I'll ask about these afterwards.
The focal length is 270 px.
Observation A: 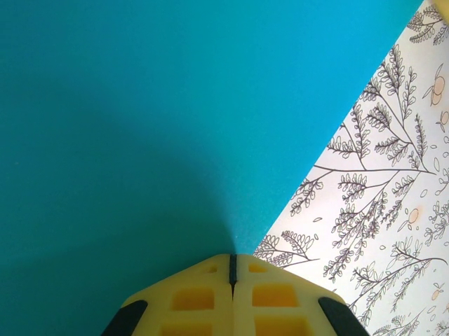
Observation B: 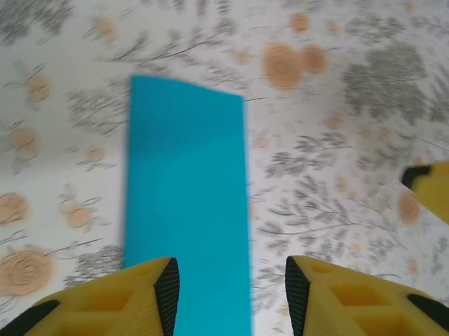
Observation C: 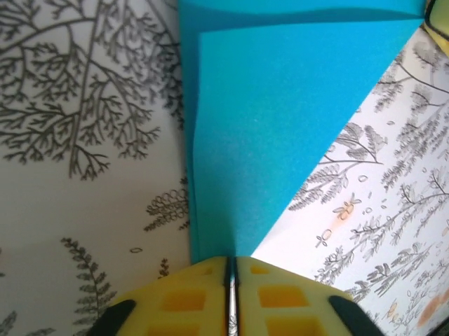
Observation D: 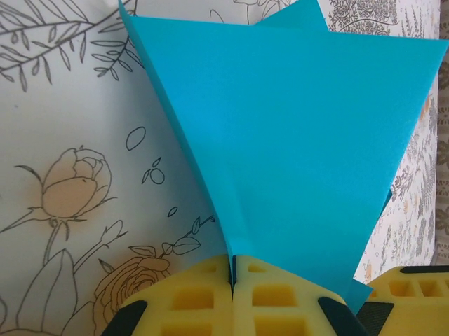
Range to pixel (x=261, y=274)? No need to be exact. Approximately 75 mm
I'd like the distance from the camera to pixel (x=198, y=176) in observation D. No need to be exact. Approximately 98 mm
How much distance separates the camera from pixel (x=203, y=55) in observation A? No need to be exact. Approximately 75 mm
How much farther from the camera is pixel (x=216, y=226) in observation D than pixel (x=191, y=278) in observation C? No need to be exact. 33 mm
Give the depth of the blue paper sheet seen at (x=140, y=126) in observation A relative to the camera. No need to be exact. Approximately 70 mm
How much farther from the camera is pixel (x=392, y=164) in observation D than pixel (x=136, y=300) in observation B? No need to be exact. 49 mm
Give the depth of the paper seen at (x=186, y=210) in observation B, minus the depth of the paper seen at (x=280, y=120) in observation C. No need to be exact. 123 mm
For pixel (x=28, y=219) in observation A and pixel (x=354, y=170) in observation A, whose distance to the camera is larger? Pixel (x=354, y=170) in observation A
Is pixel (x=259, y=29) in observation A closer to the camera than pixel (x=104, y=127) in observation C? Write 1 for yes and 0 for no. 0
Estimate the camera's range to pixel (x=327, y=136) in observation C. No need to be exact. Approximately 101 mm
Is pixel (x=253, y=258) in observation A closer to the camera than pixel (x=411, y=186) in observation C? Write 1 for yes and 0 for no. 1
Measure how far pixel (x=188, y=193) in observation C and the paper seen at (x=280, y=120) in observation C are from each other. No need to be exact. Approximately 37 mm
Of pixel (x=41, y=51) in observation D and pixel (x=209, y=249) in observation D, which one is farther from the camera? Pixel (x=209, y=249) in observation D
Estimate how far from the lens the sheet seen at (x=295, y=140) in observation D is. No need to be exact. Approximately 102 mm
